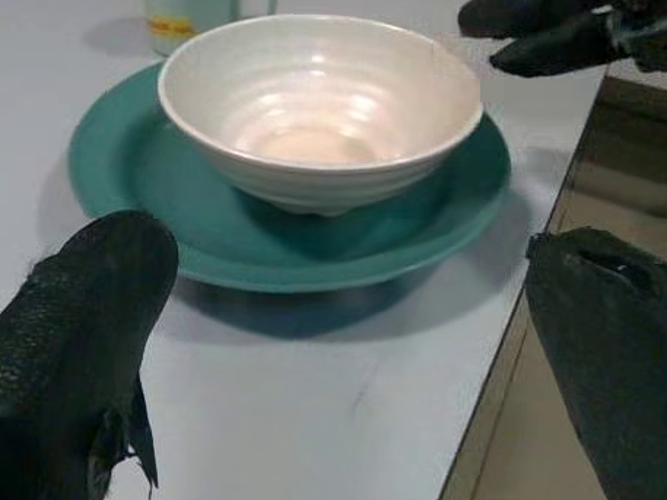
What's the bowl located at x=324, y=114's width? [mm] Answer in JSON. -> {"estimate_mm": 139}
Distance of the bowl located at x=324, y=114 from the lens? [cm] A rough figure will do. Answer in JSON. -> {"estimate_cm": 33}
